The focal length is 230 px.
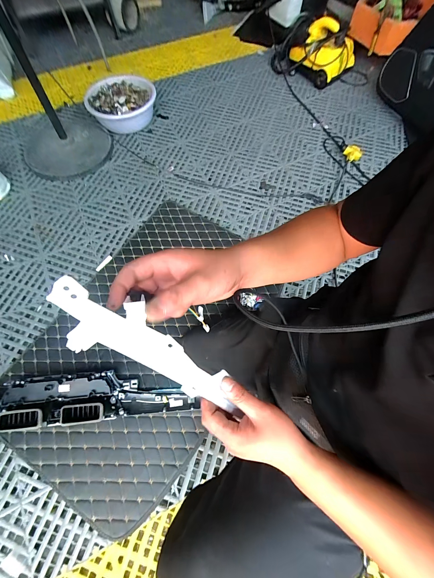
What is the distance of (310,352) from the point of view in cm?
38.6

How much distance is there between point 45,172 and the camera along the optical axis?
115.3 centimetres

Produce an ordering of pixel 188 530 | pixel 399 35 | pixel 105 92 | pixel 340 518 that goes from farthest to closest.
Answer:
pixel 399 35, pixel 105 92, pixel 188 530, pixel 340 518

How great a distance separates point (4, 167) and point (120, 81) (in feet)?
2.61

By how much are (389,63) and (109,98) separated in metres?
1.53

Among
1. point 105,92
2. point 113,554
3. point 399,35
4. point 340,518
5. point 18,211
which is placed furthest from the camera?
point 399,35

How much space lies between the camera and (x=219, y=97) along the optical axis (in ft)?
4.69

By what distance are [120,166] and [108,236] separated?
0.45 m

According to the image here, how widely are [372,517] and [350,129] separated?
5.523 ft

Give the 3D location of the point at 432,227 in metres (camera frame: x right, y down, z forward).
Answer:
(0.186, -0.053, 0.198)

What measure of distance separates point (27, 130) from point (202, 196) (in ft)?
3.79

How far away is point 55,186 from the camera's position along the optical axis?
1.15 metres

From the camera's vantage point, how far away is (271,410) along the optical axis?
28.9cm

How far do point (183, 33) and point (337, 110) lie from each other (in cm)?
143.6

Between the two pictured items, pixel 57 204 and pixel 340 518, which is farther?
pixel 57 204

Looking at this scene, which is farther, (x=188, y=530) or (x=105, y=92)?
(x=105, y=92)

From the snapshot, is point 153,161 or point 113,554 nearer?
point 113,554

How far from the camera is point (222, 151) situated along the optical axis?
1.24 m

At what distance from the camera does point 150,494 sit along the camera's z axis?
653 mm

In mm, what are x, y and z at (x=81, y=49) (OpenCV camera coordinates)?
(-1011, -1789, 1712)

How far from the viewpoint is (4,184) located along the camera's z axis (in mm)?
1111

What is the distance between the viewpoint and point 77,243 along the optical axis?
3.309 ft

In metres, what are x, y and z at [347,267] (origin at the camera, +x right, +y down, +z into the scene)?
(0.263, -0.044, 0.461)
